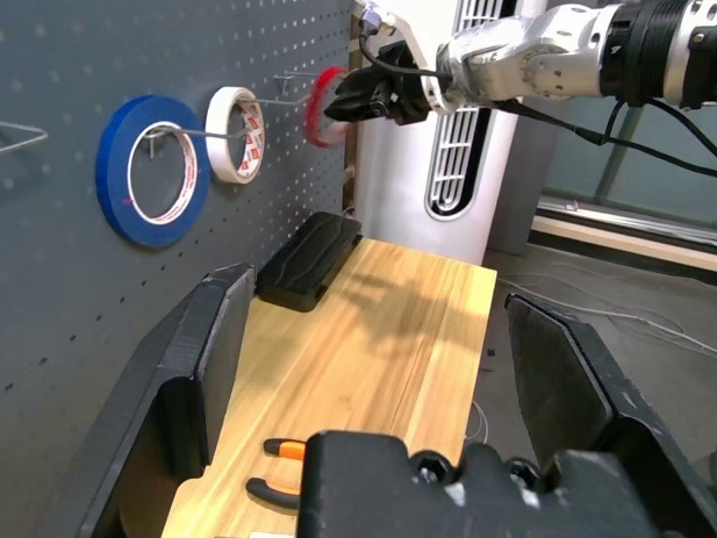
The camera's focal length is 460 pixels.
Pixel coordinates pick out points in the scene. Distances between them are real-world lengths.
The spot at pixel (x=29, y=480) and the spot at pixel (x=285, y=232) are 37.9 cm apart.
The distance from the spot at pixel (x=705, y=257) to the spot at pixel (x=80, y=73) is 216.8 cm.
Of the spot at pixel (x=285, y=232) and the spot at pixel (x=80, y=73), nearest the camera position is the spot at pixel (x=80, y=73).
